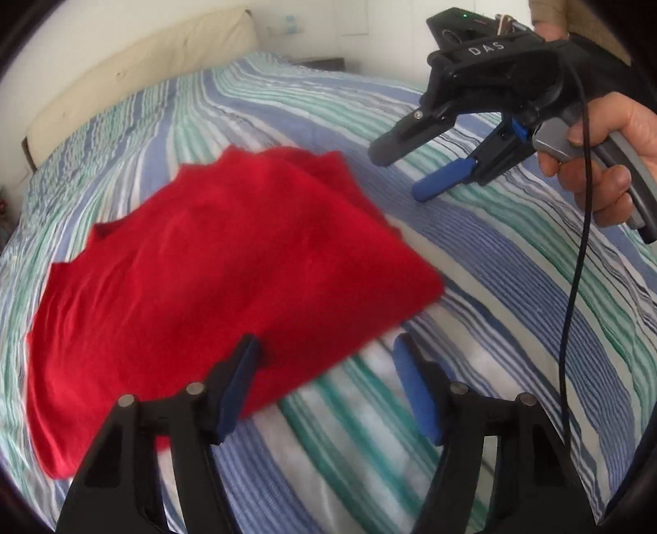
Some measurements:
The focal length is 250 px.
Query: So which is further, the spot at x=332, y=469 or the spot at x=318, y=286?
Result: The farther one is the spot at x=318, y=286.
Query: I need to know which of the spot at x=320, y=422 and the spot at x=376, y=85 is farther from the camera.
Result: The spot at x=376, y=85, I'd say.
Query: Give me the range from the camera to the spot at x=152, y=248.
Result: 0.171 m.
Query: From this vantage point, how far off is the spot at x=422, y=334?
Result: That's 0.123 m.
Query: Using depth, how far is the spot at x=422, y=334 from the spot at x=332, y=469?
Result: My estimate is 0.081 m.
